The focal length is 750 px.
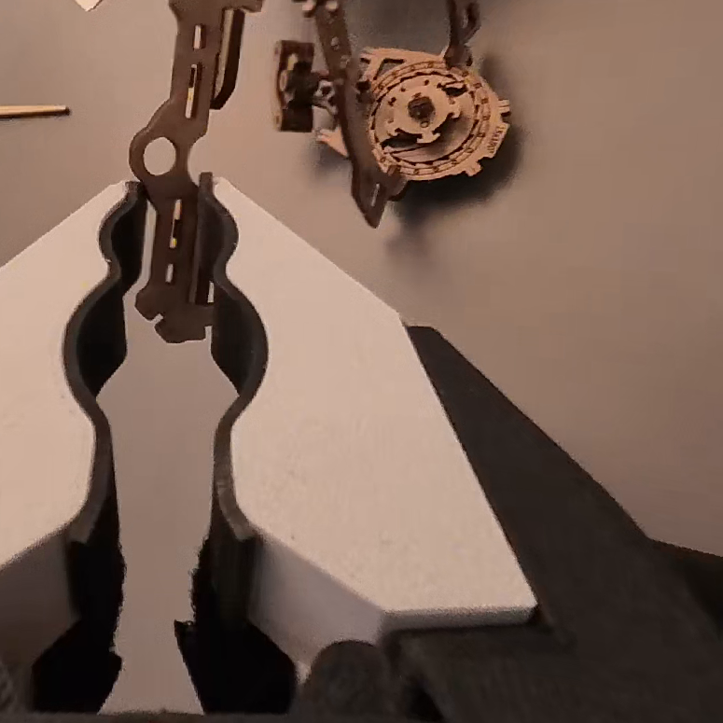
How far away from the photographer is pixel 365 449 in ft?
0.273

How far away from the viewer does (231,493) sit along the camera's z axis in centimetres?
7.6

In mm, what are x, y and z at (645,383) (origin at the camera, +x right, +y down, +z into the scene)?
(70, 3, 223)

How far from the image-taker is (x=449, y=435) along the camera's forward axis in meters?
0.087

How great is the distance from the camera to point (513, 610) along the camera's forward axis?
0.073 m

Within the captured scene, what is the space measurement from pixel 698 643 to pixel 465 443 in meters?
0.025

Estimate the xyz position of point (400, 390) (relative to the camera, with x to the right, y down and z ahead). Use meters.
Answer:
(0.003, 0.003, 0.091)

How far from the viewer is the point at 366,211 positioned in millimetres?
233

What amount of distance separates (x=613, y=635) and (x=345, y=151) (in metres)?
0.196

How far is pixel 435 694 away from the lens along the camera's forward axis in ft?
0.216

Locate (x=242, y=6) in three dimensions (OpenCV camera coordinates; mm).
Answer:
(-22, -68, 134)

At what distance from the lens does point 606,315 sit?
0.229 m

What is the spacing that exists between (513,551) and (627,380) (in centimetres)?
15.7

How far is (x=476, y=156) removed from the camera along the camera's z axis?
23.5 cm

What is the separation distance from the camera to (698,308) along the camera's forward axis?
22.4 cm
